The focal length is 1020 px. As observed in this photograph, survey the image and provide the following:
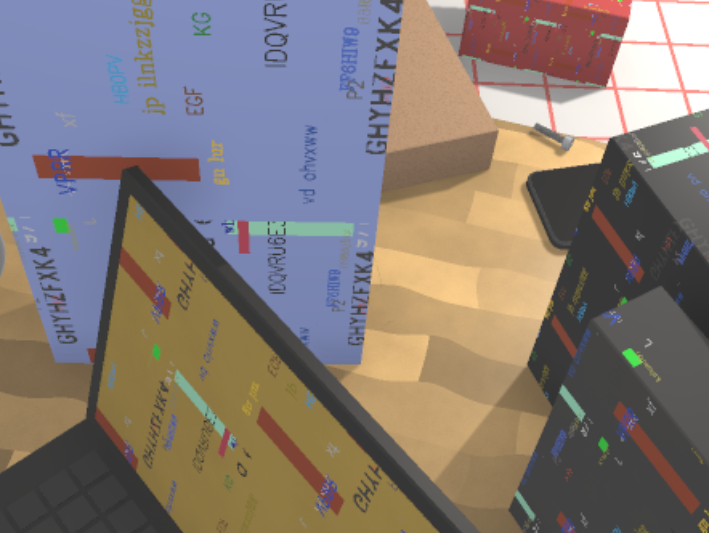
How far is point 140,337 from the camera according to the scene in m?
0.511

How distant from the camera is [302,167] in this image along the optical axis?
48.9 centimetres

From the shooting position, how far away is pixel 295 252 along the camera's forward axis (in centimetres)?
54.3

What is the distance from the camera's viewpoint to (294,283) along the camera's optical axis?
0.566 m

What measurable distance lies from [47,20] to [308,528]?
0.792ft

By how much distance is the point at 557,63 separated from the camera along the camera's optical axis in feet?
2.608

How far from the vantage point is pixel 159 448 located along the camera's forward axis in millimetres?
535

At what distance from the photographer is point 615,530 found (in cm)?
47.8

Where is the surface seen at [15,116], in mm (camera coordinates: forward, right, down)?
(457, -151, -67)

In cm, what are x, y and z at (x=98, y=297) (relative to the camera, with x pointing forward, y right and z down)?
(57.2, -14.2, 1.7)

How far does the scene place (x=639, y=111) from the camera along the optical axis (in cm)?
79.0

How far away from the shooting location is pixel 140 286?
1.619 ft

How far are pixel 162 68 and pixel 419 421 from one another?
28.1 centimetres

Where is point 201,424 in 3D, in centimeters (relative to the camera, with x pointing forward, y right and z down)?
(49.3, -7.3, 7.6)
